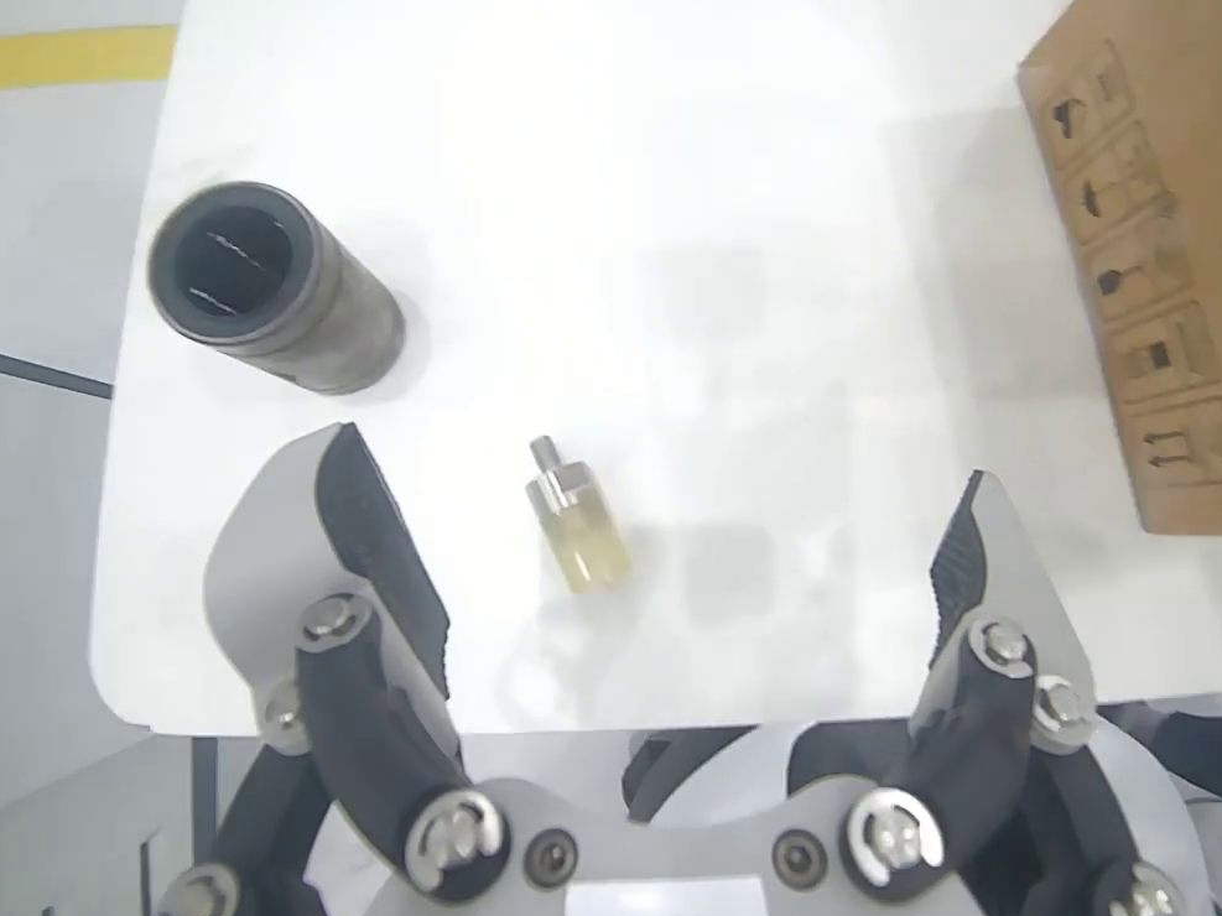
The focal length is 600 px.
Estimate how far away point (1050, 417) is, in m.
0.265
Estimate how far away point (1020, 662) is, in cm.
8.1
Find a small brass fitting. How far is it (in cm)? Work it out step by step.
Pixel: (577, 530)
Edge pixels: (539, 437), (607, 588)
Apparent size = √((607 − 539)² + (588 − 437)²) = 166 px
Physical size ≈ 6.2 cm
Distance = focal length × physical size ÷ apparent size = 600 × 6.2 ÷ 166 = 22.4 cm
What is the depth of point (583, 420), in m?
0.242
